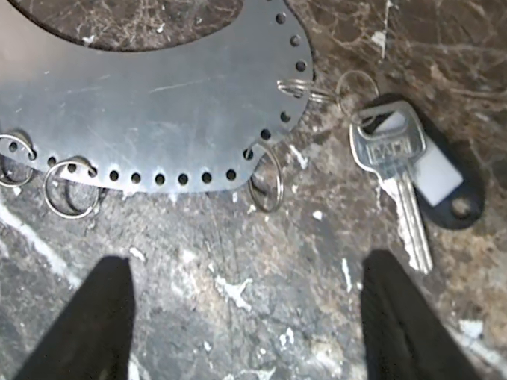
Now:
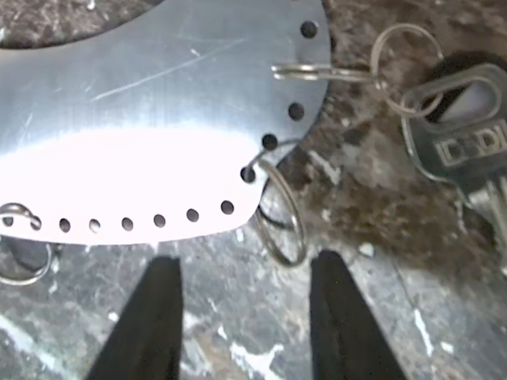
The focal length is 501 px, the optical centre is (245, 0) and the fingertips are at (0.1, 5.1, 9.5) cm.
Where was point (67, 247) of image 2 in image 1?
[111, 193]
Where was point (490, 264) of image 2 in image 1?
[392, 231]
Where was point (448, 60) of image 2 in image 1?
[380, 97]
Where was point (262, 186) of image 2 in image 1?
[256, 163]
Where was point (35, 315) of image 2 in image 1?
[72, 245]
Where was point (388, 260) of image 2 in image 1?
[330, 223]
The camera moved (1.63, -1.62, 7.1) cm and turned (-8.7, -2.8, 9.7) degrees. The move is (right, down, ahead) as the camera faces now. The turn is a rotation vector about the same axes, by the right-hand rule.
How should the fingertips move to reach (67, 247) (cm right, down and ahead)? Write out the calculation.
In image 1: (111, 193)
Lens distortion: small
With the camera's turn undone = (111, 193) rotated by (8.7, 2.8, -9.7) degrees = (169, 125)
Disparity in y = 125 - 247 = -122 px
Pixels from centre = 125 - 0 = 125 px
Depth = (focal length * move down - pixels from centre * move ahead) / disparity = (501 * (-1.62) - 125 * 7.1) / (-122) = (-811.62 - 887.5) / (-122) = -1699.12 / (-122) = 13.9 cm
Right of the camera: about -4.9 cm
Down from the camera: about 6.4 cm
From the fingertips = (right, down, depth) - fingertips = (-4.9, 6.4, 13.9) - (0.1, 5.1, 9.5) = (-5.0, 1.3, 4.4) cm
Would the fingertips close on that exact spot? no
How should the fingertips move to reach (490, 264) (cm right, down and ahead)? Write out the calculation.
In image 1: (392, 231)
Lens distortion: small
With the camera's turn undone = (392, 231) rotated by (8.7, 2.8, -9.7) degrees = (440, 119)
Disparity in y = 119 - 264 = -145 px
Pixels from centre = 119 - 0 = 119 px
Depth = (focal length * move down - pixels from centre * move ahead) / disparity = (501 * (-1.62) - 119 * 7.1) / (-145) = (-811.62 - 844.9) / (-145) = -1656.52 / (-145) = 11.4 cm
Right of the camera: about 5.6 cm
Down from the camera: about 5.6 cm
From the fingertips = (right, down, depth) - fingertips = (5.6, 5.6, 11.4) - (0.1, 5.1, 9.5) = (5.5, 0.5, 1.9) cm
Would the fingertips close on that exact spot? no
